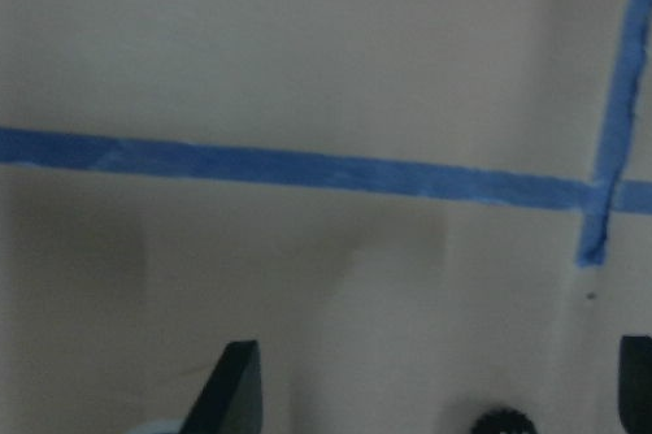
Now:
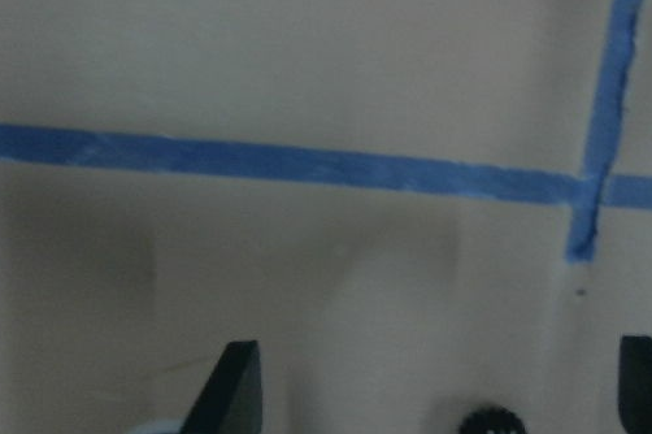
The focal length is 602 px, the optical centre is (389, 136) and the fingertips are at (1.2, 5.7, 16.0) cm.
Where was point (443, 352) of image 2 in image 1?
[456, 356]
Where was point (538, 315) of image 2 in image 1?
[549, 318]
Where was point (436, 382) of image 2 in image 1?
[448, 385]
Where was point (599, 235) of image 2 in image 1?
[609, 240]
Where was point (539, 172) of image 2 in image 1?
[551, 178]
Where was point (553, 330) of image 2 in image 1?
[564, 333]
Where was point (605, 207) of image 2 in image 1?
[616, 212]
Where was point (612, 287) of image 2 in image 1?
[621, 291]
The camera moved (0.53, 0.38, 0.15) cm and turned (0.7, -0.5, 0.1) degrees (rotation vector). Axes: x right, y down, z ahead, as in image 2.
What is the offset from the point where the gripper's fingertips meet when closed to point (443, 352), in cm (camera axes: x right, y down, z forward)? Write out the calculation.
Same point in image 1: (456, 356)
Lens distortion: small
With the camera's turn undone = (456, 356) rotated by (-0.7, 0.5, -0.1) degrees = (462, 364)
Disparity in x = 462 − 443 = 19 px
Pixels from centre = 462 − 389 = 73 px
Depth = (focal length × move right − pixels from centre × move ahead) / disparity = (602 × 0.53 − 73 × 0.15) / 19 = (319.06 − 10.95) / 19 = 308.11 / 19 = 16.2 cm
Right of the camera = (x − centre x) × depth / focal length = (443 − 389) × 16.2 / 602 = 1.5 cm
Down from the camera = (y − centre y) × depth / focal length = (352 − 136) × 16.2 / 602 = 5.8 cm
From the fingertips = (right, down, depth) − fingertips = (1.5, 5.8, 16.2) − (1.2, 5.7, 16.0) = (0.3, 0.1, 0.2) cm
Would closing now pinch that exact spot? yes
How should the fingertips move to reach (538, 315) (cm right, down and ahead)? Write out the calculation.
Same point in image 1: (549, 318)
Lens distortion: small
With the camera's turn undone = (549, 318) rotated by (-0.7, 0.5, -0.1) degrees = (556, 326)
Disparity in x = 556 − 538 = 18 px
Pixels from centre = 556 − 389 = 167 px
Depth = (focal length × move right − pixels from centre × move ahead) / disparity = (602 × 0.53 − 167 × 0.15) / 18 = (319.06 − 25.05) / 18 = 294.01 / 18 = 16.3 cm
Right of the camera = (x − centre x) × depth / focal length = (538 − 389) × 16.3 / 602 = 4.0 cm
Down from the camera = (y − centre y) × depth / focal length = (315 − 136) × 16.3 / 602 = 4.8 cm
From the fingertips = (right, down, depth) − fingertips = (4.0, 4.8, 16.3) − (1.2, 5.7, 16.0) = (2.8, -0.9, 0.3) cm
Would closing now pinch that exact spot? maybe
